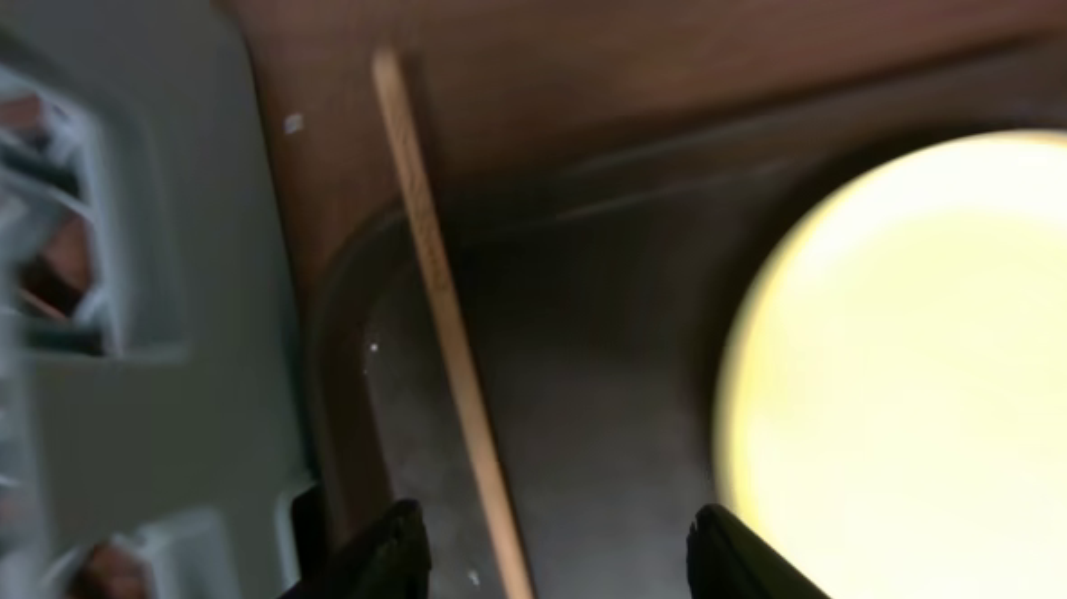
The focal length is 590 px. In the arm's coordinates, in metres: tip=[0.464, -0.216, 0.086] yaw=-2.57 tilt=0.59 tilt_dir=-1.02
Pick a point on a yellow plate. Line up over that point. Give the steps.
Yellow plate: pixel (927, 396)
Spot straight below the gripper: (552, 473)
Offset right in the image ≈ 0.114 m
Offset up in the image ≈ 0.024 m
Image right, in the arm's axes = (cos(yaw), sin(yaw)) = (cos(-2.57), sin(-2.57)) = (-0.841, -0.541)
Image up, in the arm's axes = (-sin(yaw), cos(yaw)) = (0.541, -0.841)
Move = offset right × image right + offset up × image up = 0.114 × (-0.841, -0.541) + 0.024 × (0.541, -0.841) = (-0.083, -0.082) m
Target = tip + move = (0.464, -0.216) + (-0.083, -0.082) = (0.381, -0.298) m
Distance to move = √((-0.083)² + (-0.082)²) = 0.117 m
Already lined up (within 0.02 m)? 0.117 ≥ 0.02, so no
